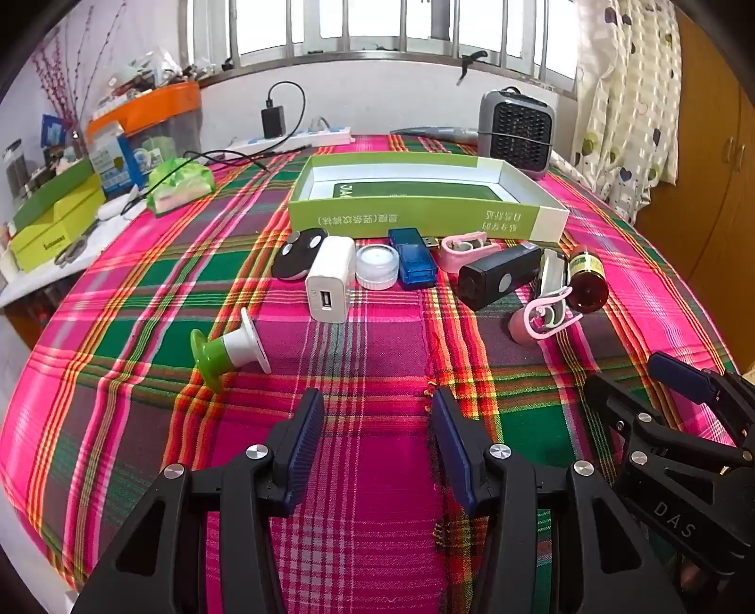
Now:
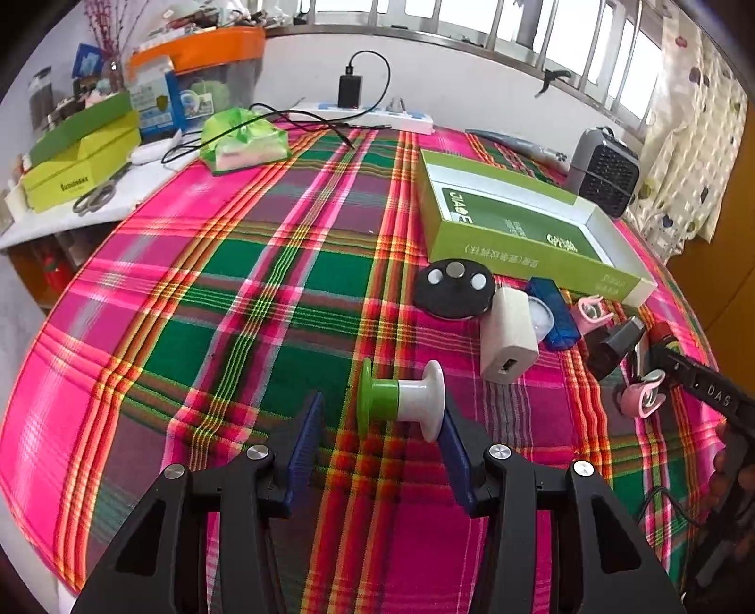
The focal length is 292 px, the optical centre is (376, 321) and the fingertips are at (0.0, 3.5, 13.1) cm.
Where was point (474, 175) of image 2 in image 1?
[366, 165]
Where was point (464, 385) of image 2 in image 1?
[296, 328]
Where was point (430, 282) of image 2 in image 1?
[282, 254]
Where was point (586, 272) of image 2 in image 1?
[464, 213]
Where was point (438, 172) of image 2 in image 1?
[329, 172]
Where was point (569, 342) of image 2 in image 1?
[421, 276]
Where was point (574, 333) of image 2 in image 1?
[430, 267]
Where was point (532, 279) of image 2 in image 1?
[390, 232]
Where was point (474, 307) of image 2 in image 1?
[308, 262]
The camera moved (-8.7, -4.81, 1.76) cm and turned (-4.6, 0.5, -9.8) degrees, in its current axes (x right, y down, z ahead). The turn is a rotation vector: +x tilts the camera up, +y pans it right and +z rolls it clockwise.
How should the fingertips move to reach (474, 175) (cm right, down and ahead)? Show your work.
Same point in image 1: (366, 165)
Lens distortion: too large to triangulate
Depth ~ 26.8 cm
Right of the camera ~ 10.4 cm
Down from the camera ~ -15.4 cm
Offset = (right, down, depth) - fingertips = (10.4, -15.4, 26.8) - (0.0, 3.5, 13.1) = (10.4, -18.9, 13.7) cm
Between the fingers? no
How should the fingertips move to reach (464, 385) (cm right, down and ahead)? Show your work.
Same point in image 1: (296, 328)
Lens distortion: small
Corrected for the turn = (296, 328) rotated by (4.6, -0.5, 9.8) degrees = (295, 291)
Disparity in x = 295 - 464 = -169 px
Pixels from centre = 295 - 376 = -81 px
Depth = (focal length * move right - pixels from centre * move ahead) / disparity = (292 * (-8.7) - (-81) * 1.76) / (-169) = (-2540.4 - (-142.56)) / (-169) = -2397.84 / (-169) = 14.2 cm
Right of the camera ~ 4.5 cm
Down from the camera ~ 3.3 cm
Offset = (right, down, depth) - fingertips = (4.5, 3.3, 14.2) - (0.0, 3.5, 13.1) = (4.5, -0.2, 1.1) cm
Between the fingers? maybe
